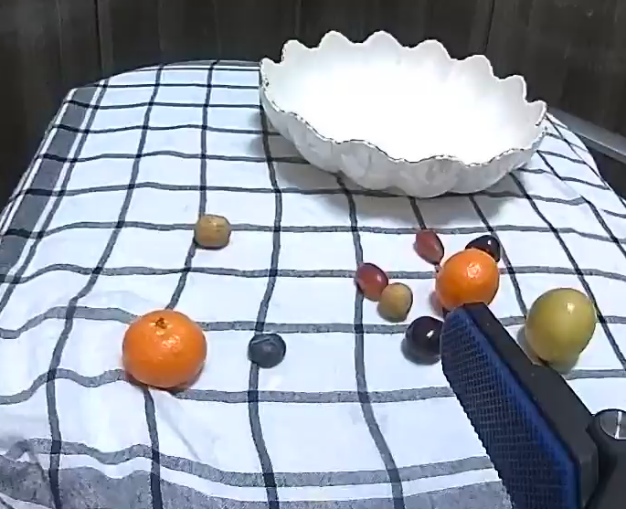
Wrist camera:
Is the mandarin located at x=164, y=348 less than 73 centimeters out from the lens? (Y/N)
Y
Is the spot at pixel x=535, y=53 less than 30 centimeters out from the lens? (Y/N)
N
Is the spot at pixel x=132, y=291 less than 74 centimeters out from the lens? (Y/N)
Y
Is the spot at pixel x=160, y=349 less than 59 centimeters out from the lens? (Y/N)
Y
Is the spot at pixel x=26, y=458 less than 50 centimeters out from the lens? (Y/N)
Y
Is the spot at pixel x=17, y=401 less than 10 centimeters out from the lens? (Y/N)
N
